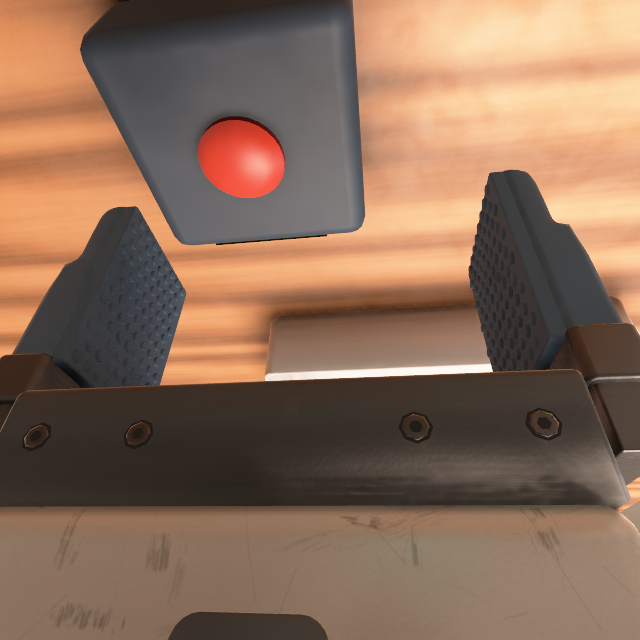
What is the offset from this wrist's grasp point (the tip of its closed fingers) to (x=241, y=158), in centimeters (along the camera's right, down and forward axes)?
(-3.0, -4.1, 4.2)

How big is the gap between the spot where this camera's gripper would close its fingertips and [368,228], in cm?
14.4

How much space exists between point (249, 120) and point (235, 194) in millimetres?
33

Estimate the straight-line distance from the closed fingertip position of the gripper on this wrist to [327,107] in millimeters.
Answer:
66

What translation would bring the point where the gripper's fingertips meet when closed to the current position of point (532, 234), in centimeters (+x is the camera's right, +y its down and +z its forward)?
(4.8, 0.5, -3.7)

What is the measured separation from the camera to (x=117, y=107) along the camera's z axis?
0.17 meters

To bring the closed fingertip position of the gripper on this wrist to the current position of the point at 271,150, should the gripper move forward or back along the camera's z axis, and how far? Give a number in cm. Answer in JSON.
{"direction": "forward", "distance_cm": 4.2}

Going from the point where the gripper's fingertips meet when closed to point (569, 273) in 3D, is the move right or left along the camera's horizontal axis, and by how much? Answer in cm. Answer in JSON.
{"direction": "right", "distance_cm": 5.1}

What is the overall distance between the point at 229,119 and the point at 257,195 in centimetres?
3.4

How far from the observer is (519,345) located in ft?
0.30

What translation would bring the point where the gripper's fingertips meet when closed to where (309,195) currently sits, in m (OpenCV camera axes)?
(-0.003, -0.033, 0.065)

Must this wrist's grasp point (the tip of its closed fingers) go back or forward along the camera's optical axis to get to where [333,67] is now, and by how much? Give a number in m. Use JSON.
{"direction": "forward", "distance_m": 0.022}

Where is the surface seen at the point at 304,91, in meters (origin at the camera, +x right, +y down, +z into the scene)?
(-0.006, -0.085, 0.158)

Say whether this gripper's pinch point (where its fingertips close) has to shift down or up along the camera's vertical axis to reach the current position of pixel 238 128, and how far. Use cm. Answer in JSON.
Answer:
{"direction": "up", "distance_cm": 5.0}

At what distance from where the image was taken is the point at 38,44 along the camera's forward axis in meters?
0.19

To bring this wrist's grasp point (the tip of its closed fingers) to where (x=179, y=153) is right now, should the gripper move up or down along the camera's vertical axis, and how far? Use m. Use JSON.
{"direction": "up", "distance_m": 0.046}

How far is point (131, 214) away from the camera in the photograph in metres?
0.12

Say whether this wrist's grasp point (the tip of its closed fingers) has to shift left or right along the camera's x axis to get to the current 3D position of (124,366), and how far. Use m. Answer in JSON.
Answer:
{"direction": "left", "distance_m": 0.048}

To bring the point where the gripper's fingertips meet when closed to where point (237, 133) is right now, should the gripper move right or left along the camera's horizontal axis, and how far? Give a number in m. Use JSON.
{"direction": "left", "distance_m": 0.030}

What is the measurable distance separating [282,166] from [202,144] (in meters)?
0.03
